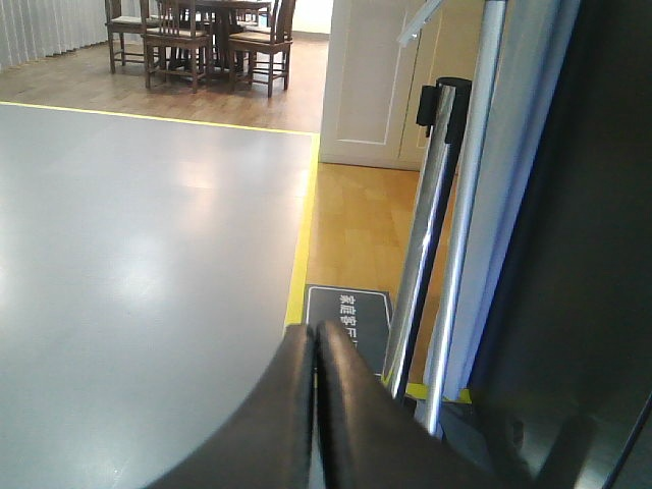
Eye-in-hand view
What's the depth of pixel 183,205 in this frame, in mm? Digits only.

2510

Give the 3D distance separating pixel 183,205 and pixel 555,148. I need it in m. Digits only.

1.894

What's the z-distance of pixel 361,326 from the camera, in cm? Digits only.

173.8

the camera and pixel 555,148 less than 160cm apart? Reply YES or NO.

YES

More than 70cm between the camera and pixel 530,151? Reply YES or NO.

YES

